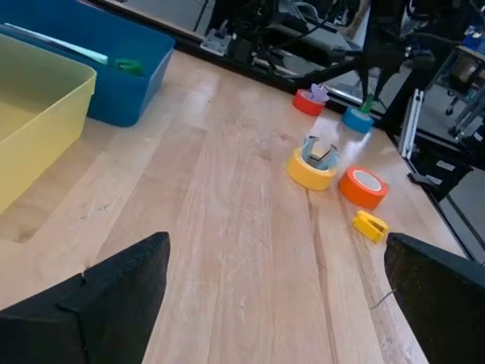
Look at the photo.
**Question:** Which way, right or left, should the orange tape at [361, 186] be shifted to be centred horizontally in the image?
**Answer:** left

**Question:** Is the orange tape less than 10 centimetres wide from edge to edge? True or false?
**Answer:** True.

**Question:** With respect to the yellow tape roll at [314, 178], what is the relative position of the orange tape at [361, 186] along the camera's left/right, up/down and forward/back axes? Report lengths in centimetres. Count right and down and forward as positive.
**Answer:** (6.3, 1.0, 1.2)

